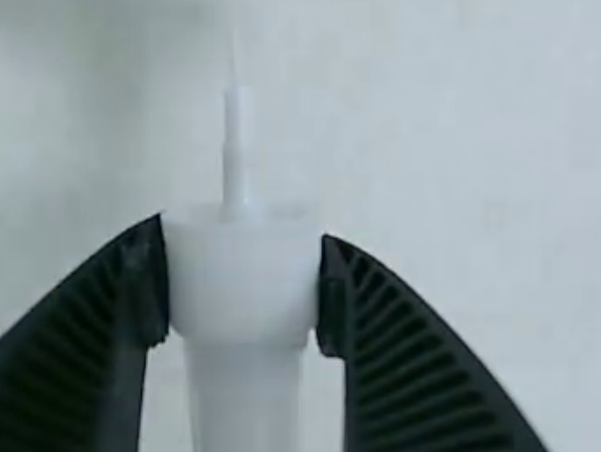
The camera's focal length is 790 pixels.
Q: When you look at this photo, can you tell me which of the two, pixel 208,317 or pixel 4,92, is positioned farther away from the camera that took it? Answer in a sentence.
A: Pixel 4,92 is further away.
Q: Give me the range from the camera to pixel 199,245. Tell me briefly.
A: Close to 12.4 centimeters.
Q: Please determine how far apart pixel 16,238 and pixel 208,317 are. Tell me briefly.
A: ~7.2 centimeters
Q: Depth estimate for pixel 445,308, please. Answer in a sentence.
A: It's 19.5 centimeters away.
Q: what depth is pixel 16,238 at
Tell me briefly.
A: Maybe 17.9 centimeters.
